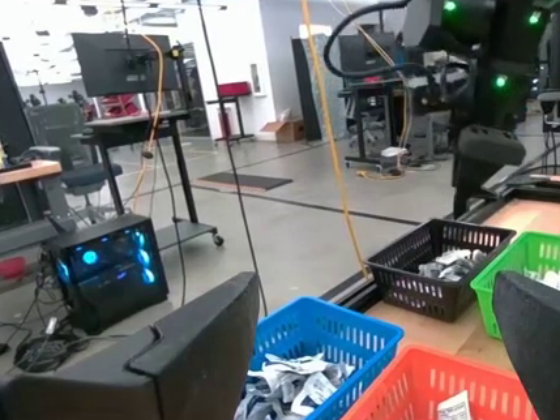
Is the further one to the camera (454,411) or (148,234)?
(148,234)

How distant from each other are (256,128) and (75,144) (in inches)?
111.82

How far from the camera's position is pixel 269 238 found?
2732 millimetres

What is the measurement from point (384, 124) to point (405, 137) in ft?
1.040

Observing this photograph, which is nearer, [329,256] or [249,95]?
[329,256]

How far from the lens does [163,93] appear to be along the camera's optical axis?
2.529 m

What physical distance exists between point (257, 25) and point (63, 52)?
2.062 meters

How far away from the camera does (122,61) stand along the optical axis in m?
2.231

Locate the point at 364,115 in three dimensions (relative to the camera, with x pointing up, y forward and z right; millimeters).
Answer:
(946, 4157, 854)

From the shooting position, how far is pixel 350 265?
2.185 metres

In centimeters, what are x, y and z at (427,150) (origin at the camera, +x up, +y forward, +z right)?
(55.0, 376.8, 136.4)

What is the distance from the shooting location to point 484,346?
346mm

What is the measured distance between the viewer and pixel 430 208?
8.911 feet

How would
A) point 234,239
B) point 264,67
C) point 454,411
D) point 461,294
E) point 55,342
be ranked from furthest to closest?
point 264,67 → point 234,239 → point 55,342 → point 461,294 → point 454,411

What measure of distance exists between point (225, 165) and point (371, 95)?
1.785m

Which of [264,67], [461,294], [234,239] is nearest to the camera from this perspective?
[461,294]

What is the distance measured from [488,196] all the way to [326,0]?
14.946 feet

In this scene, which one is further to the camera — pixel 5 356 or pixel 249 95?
pixel 249 95

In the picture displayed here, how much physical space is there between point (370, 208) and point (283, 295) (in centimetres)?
116.5

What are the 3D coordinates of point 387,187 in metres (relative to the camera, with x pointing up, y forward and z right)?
(0.183, 3.305, 0.859)

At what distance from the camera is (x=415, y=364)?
279 mm

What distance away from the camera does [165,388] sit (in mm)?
64

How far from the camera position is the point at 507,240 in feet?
1.466
